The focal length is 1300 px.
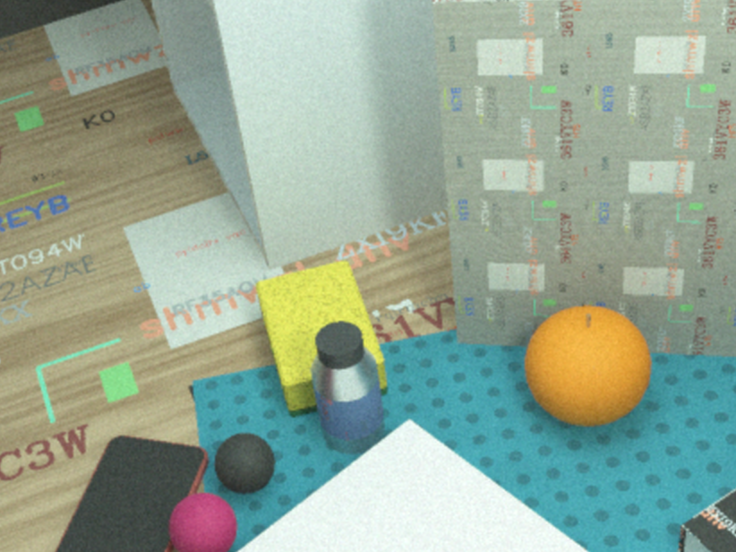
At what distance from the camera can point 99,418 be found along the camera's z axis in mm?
908

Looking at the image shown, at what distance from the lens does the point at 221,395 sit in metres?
0.911

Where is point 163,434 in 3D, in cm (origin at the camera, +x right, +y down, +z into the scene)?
(-14.2, 11.0, 89.2)

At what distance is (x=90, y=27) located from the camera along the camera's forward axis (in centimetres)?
129.8

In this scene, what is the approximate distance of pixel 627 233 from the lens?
832 millimetres

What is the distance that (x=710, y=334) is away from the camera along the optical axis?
881 mm

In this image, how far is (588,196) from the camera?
81.6cm

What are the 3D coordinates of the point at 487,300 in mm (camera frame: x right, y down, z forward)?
(80, 17, 891)

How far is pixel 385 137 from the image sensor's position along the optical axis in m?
0.967

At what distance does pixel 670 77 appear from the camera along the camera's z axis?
0.749 metres

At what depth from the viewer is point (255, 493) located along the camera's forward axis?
33.24 inches
